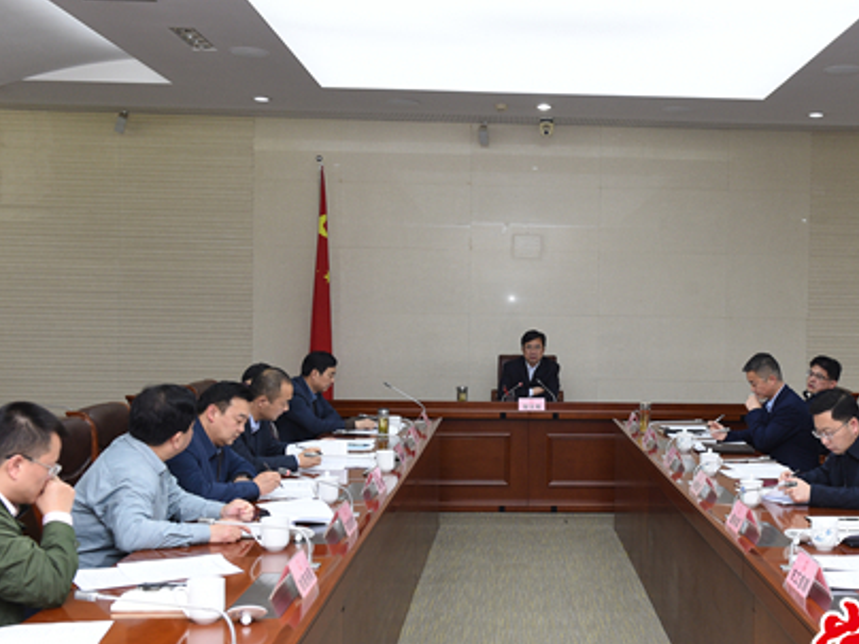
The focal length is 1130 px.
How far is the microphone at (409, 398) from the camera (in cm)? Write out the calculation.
Edge pixels: (382, 381), (428, 418)
Physical size parallel to the image plane ~ 40.6 cm
Size in pixels = sqrt((428 - 382)**2 + (418 - 381)**2) = 59 px
Distance from the camera = focal length * physical size / size in pixels = 1130 * 40.6 / 59 = 777.6 cm
